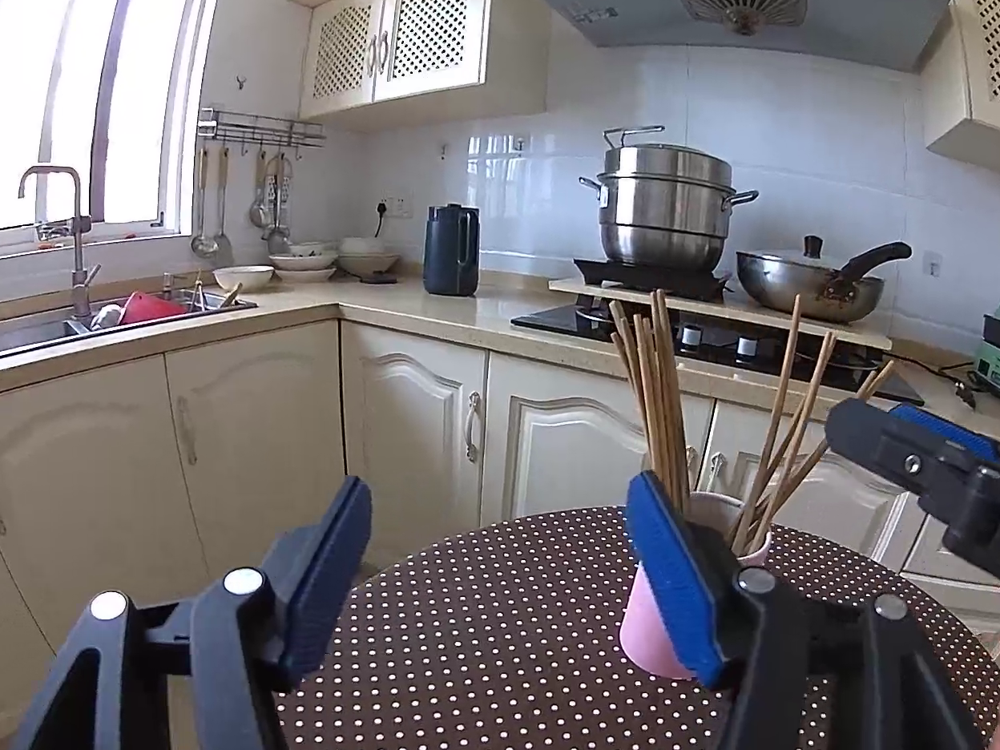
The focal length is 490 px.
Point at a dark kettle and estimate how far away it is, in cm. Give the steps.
Location: (451, 249)
Endpoints: (424, 248), (480, 251)
Size in pixels = √((480 − 424)² + (251 − 248)²) = 56 px
Real size ≈ 14.3 cm
Distance from the camera = focal length × real size / size in pixels = 490 × 14.3 / 56 = 125.1 cm
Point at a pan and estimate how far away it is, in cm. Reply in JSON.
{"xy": [813, 286], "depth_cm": 70.3}
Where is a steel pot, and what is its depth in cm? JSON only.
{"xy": [666, 206], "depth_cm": 86.3}
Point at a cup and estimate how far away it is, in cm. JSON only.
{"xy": [644, 631], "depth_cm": 27.7}
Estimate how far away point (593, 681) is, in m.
0.270
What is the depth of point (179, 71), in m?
1.088
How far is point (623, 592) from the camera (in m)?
0.361
